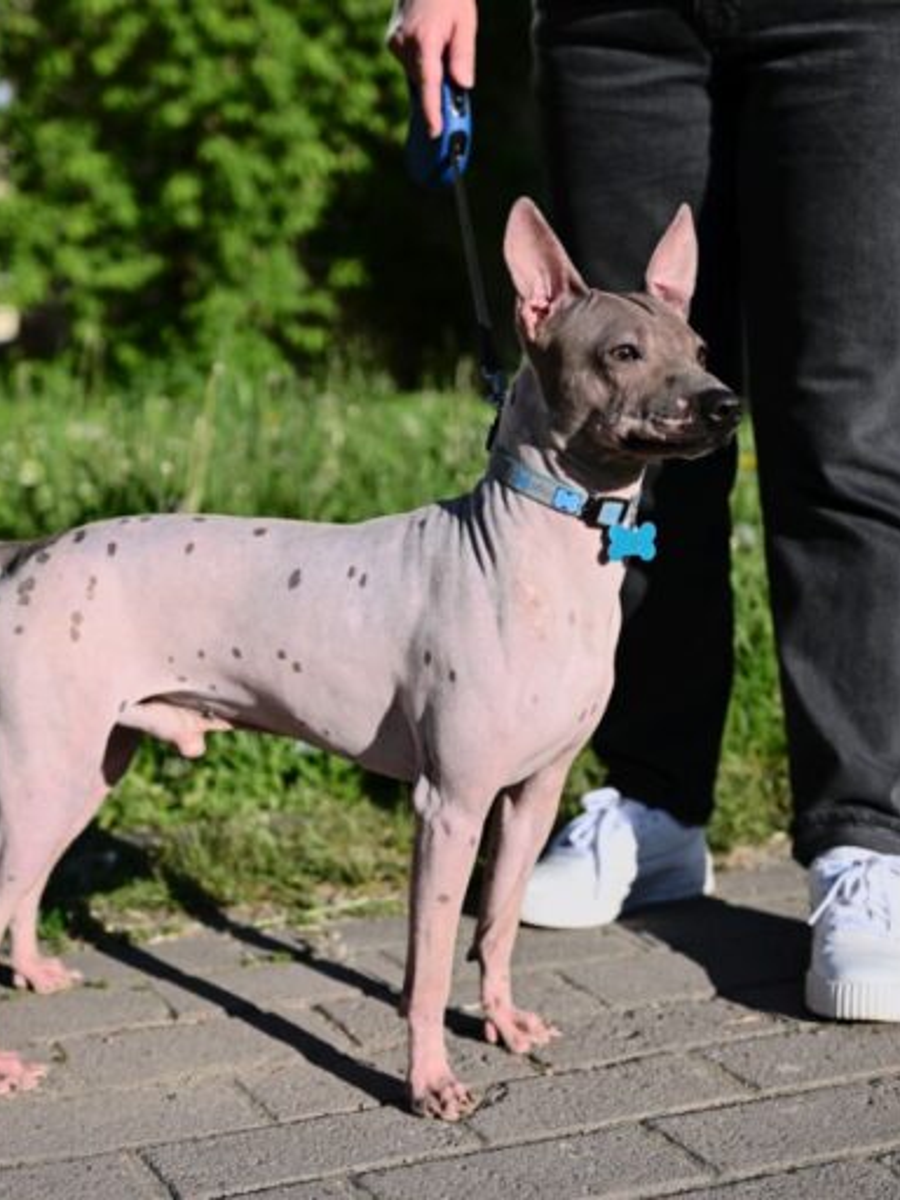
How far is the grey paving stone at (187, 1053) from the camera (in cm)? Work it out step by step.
Opposite edges: (52, 1077), (287, 1045)
Actual size ≈ 38.8 cm
Apparent size = √((287 − 52)² + (1077 − 1045)²) = 237 px
Focal length ≈ 1680 px
Depth = focal length × actual size ÷ apparent size = 1680 × 38.8 ÷ 237 = 275.0 cm
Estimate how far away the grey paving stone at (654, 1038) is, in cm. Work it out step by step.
Opposite edges: (538, 1057), (769, 1015)
Actual size ≈ 39.4 cm
Apparent size = √((769 − 538)² + (1057 − 1015)²) = 235 px
Depth = focal length × actual size ÷ apparent size = 1680 × 39.4 ÷ 235 = 281.7 cm
